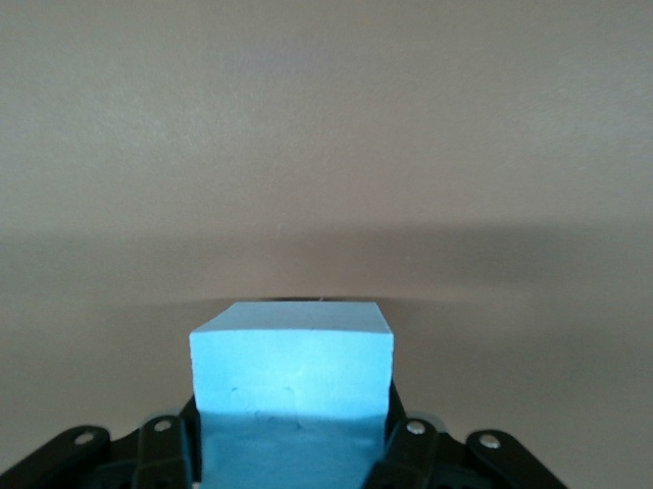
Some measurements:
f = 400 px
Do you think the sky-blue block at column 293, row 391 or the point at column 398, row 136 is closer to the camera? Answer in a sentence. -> Of the sky-blue block at column 293, row 391 and the point at column 398, row 136, nearest the camera position is the sky-blue block at column 293, row 391.
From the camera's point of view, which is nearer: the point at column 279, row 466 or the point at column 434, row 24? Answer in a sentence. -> The nearer to the camera, of the point at column 279, row 466 and the point at column 434, row 24, is the point at column 279, row 466.
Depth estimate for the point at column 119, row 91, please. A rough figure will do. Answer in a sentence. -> The point at column 119, row 91 is at a depth of 18 cm.
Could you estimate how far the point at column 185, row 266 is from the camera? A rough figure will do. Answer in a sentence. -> Measured from the camera, the point at column 185, row 266 is 20 cm away.
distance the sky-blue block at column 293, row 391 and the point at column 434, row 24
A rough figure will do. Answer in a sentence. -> The vector from the sky-blue block at column 293, row 391 to the point at column 434, row 24 has a length of 17 cm.
